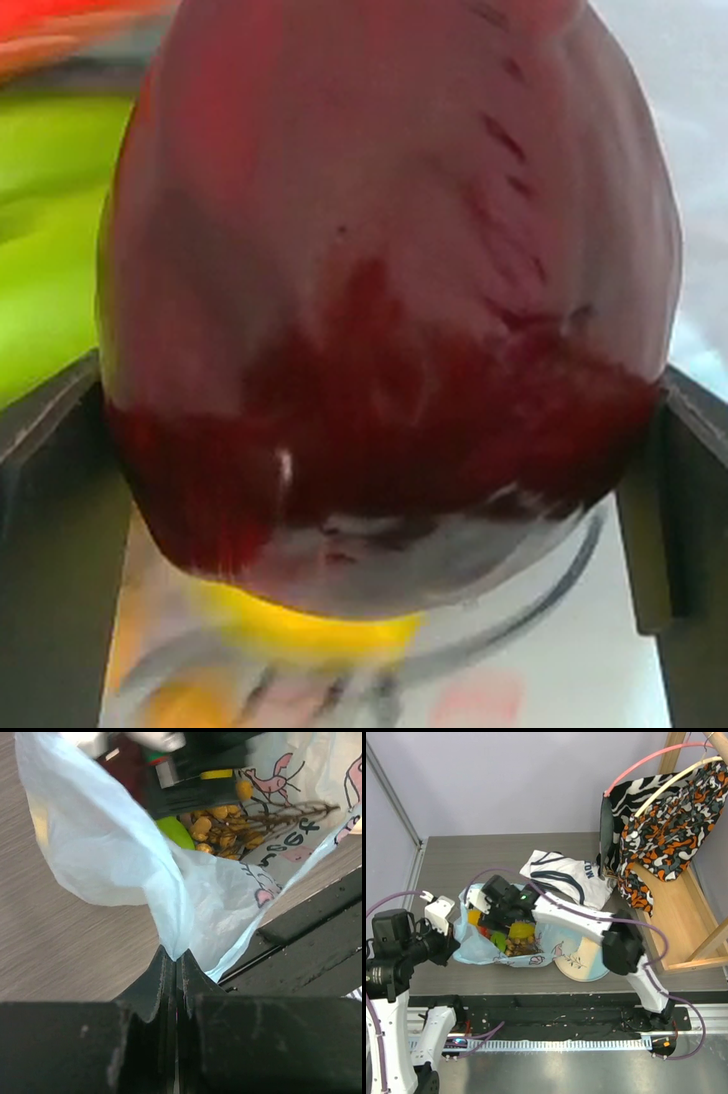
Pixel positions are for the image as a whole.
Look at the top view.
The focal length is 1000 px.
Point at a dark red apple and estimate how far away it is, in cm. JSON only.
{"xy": [382, 255], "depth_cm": 9.9}
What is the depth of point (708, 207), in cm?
27.6
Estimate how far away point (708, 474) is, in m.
0.099
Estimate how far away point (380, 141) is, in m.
0.100
